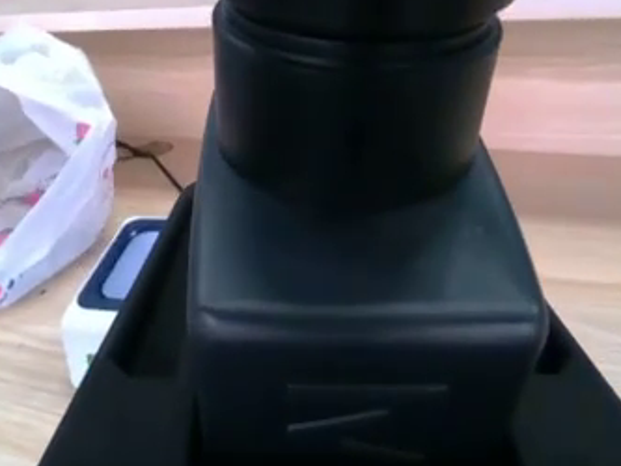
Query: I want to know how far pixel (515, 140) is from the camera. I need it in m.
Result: 0.655 meters
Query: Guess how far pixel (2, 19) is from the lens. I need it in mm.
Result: 637 millimeters
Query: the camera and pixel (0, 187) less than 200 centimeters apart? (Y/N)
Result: Y
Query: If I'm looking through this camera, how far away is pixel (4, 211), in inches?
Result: 25.0 inches
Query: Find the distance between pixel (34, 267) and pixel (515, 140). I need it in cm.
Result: 48.3 centimeters
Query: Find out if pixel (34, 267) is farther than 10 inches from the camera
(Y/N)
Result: Y
